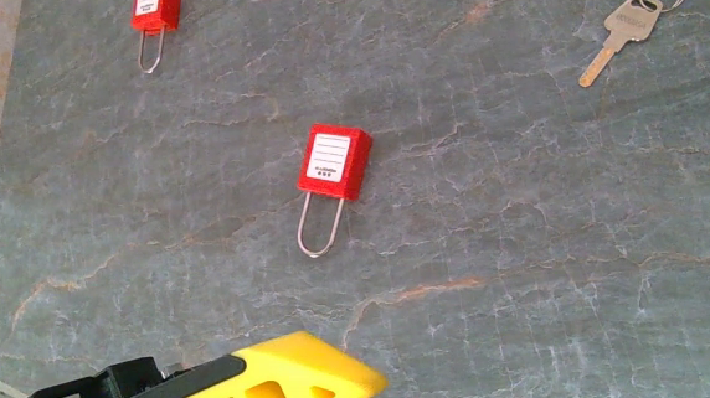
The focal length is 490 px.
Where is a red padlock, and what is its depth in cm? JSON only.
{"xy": [338, 150], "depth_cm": 31.5}
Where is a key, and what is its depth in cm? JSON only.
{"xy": [631, 24], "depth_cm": 25.5}
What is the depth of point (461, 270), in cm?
29.1
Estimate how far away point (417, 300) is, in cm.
30.2
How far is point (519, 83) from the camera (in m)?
0.283
